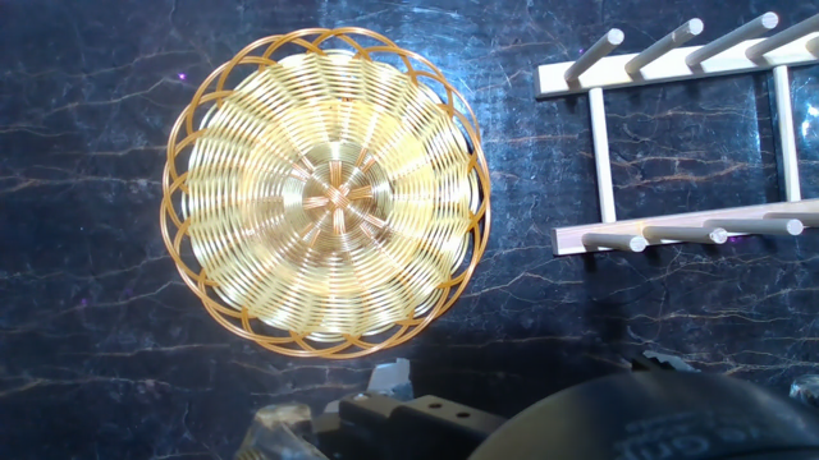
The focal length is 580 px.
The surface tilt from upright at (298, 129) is 81 deg.
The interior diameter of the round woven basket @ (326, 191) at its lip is 20.7 centimetres.
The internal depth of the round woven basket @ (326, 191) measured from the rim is 3.3 centimetres.
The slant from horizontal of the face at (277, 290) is 26 deg.
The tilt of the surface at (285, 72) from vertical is 48 deg.
